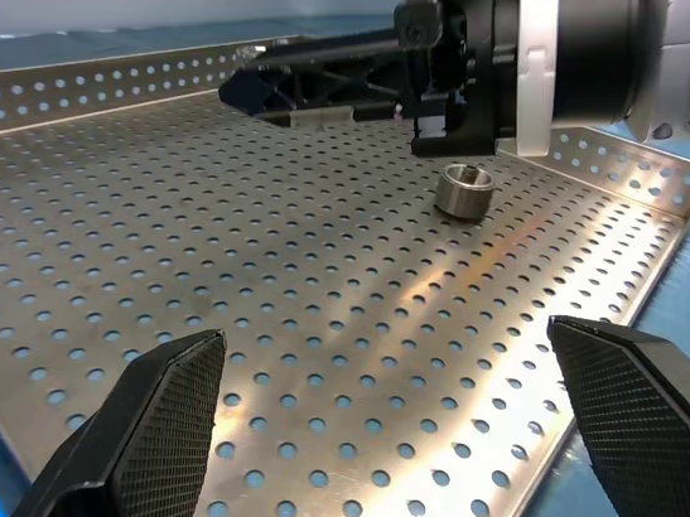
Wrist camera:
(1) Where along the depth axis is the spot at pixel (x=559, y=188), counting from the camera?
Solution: 15.6 inches
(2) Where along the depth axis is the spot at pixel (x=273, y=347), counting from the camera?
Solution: 9.1 inches
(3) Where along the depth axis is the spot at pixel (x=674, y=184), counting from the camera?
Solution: 14.6 inches
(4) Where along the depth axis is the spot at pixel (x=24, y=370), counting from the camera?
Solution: 7.8 inches
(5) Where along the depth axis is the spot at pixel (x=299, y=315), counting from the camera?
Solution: 9.9 inches
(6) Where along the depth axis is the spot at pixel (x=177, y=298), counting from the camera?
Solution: 9.7 inches
